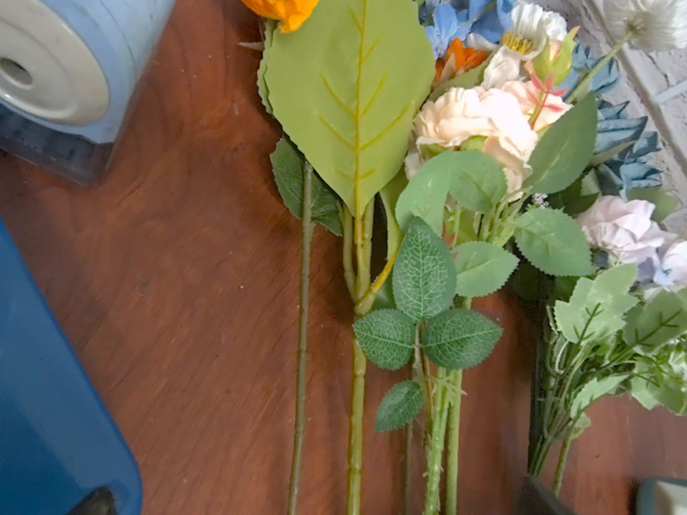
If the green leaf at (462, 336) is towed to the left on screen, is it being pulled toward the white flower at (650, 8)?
no
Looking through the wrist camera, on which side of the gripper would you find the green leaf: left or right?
right
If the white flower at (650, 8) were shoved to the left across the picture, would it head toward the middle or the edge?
the middle
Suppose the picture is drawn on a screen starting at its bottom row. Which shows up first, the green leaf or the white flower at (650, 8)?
the green leaf
